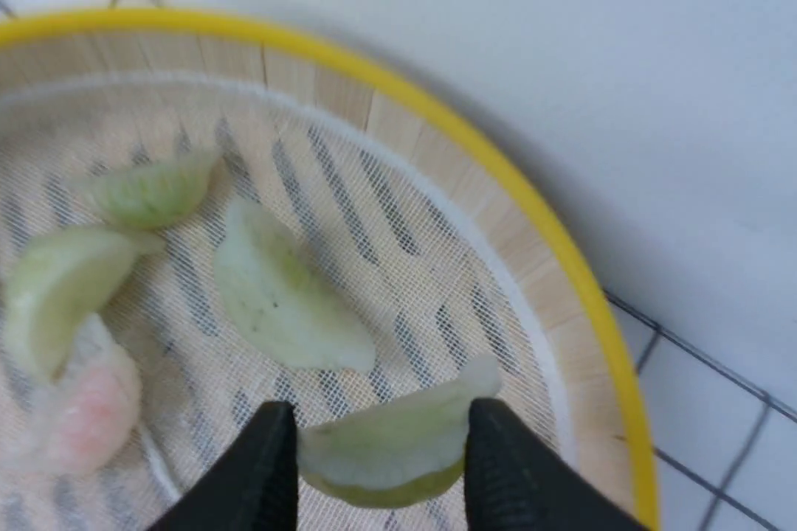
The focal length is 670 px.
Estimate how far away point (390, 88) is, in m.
0.19
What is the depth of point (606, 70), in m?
0.16
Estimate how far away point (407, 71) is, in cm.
20.4
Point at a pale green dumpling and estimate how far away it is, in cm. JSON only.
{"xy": [293, 318], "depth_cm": 19.0}
